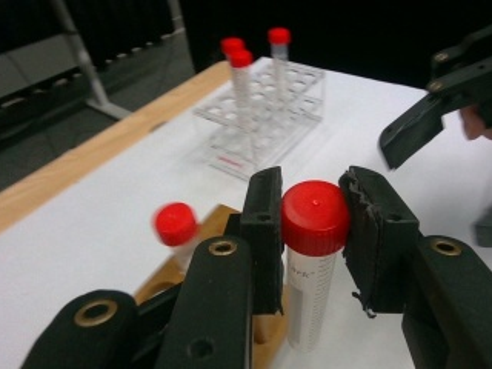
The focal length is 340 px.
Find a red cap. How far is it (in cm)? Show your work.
Location: (176, 222)
Edge pixels: (166, 205), (185, 242)
Size in the image = √((185 − 166)² + (242 − 205)²) = 42 px
Physical size ≈ 2.1 cm
Depth = focal length × physical size / size in the image = 340 × 2.1 / 42 = 17.0 cm
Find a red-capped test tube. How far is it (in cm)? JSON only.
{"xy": [315, 219], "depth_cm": 8.4}
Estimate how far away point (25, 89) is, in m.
1.802
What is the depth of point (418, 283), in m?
0.067
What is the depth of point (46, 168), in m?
0.444
